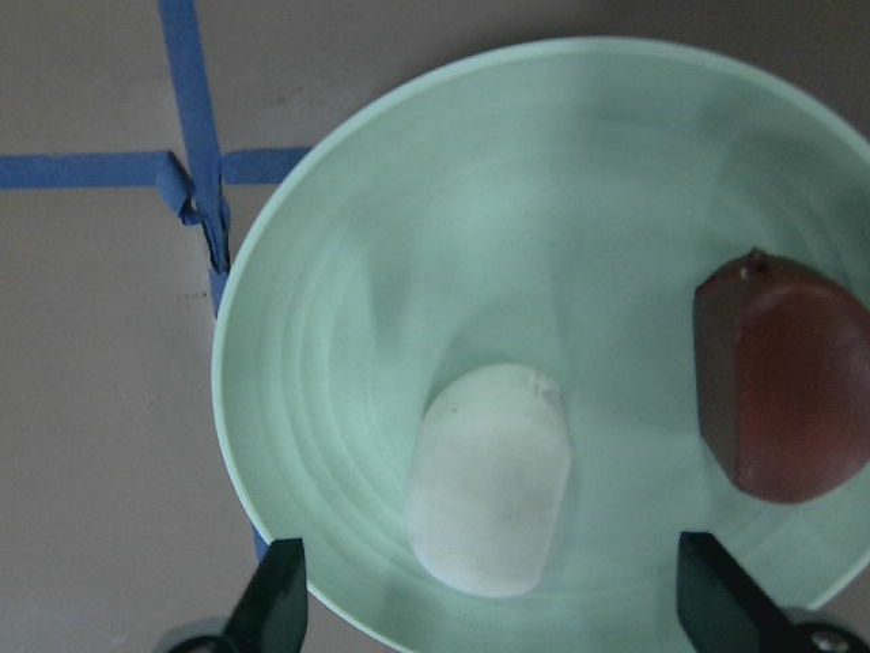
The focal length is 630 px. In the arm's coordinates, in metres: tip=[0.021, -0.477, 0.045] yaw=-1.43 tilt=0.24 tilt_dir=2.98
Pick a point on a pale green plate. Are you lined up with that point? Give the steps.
Pale green plate: at (530, 207)
Where the gripper would land: (487, 530)
Gap right in the picture ≈ 0.011 m
Gap up in the picture ≈ 0.080 m
Picture right, in the arm's axes = (cos(yaw), sin(yaw)) = (cos(-1.43), sin(-1.43)) = (0.140, -0.990)
Picture up, in the arm's axes = (-sin(yaw), cos(yaw)) = (0.990, 0.140)
Move = gap right × picture right + gap up × picture up = 0.011 × (0.140, -0.990) + 0.080 × (0.990, 0.140) = (0.081, 0.000) m
New position = tip + move = (0.021, -0.477) + (0.081, 0.000) = (0.102, -0.477) m
Length of the move = √(0.081² + 0.000²) = 0.081 m
Lined up (within 0.02 m)? 0.081 ≥ 0.02, so no
